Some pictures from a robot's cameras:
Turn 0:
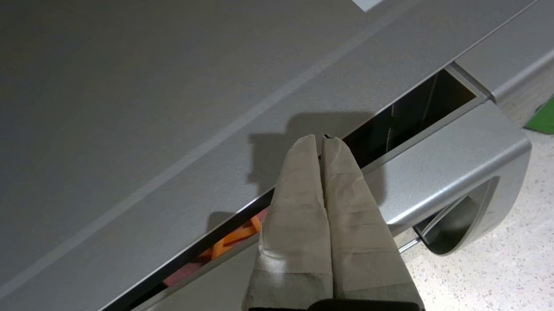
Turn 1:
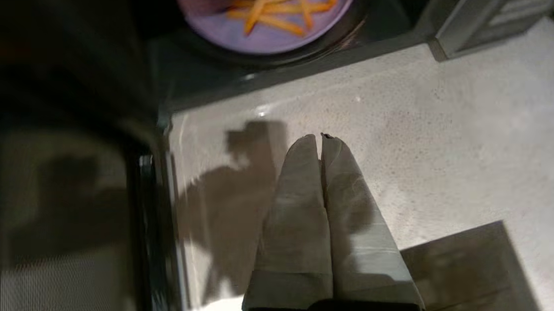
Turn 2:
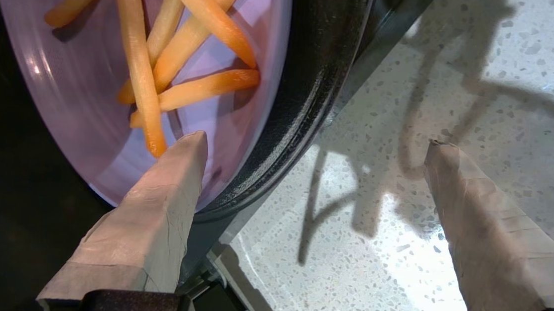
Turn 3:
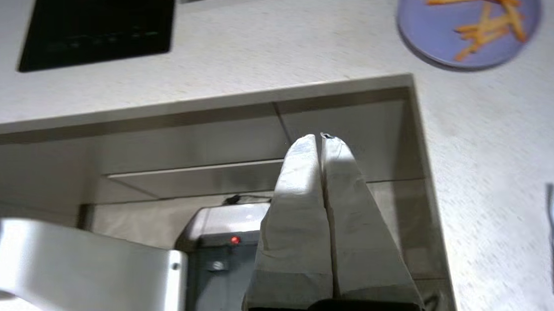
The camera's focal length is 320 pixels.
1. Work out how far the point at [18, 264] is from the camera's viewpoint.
about 282 mm
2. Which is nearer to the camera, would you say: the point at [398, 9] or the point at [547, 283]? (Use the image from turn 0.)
the point at [398, 9]
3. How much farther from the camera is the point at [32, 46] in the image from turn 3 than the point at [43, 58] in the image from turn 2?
474 mm
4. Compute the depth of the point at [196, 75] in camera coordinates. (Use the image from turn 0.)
about 181 mm
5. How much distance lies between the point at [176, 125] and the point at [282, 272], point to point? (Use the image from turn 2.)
about 138 mm
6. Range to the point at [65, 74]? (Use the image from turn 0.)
about 215 mm
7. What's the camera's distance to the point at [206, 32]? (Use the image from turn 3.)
about 575 mm
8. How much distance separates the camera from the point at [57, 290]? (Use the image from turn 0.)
about 154 mm
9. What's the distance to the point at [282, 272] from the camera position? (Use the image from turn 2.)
about 245 mm
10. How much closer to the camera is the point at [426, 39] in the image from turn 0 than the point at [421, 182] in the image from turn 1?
228 mm
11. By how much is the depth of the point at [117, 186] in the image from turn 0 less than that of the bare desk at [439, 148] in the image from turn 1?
217 mm
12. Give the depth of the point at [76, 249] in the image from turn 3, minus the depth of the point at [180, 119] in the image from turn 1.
-77 mm
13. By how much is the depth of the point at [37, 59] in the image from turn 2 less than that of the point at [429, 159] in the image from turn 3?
227 mm
